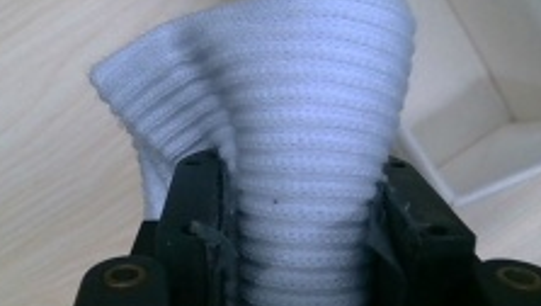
- Measured from the camera, is the surface at <452, 239> farther than the surface at <49, 214>?
= No.
- Would you say the surface at <503, 268> lies more than 5 inches from where the camera is?
= No.
- How far is it from the surface at <49, 214> over to the surface at <539, 285>, in inches? Digits only.
= 11.7
- How far away from the viewer does the surface at <183, 273> sit, in inches? Digits only.
= 3.0
- Please compute the straight-line distance between the surface at <503, 268> and the surface at <452, 239>. In inches, please. Digits only.
= 0.3
- From the camera's point of view, which is nearer: the surface at <297, 10> or the surface at <539, 285>?
= surface at <539, 285>
- depth from camera for the surface at <396, 161>
In inches, please. Digits only.
= 4.4
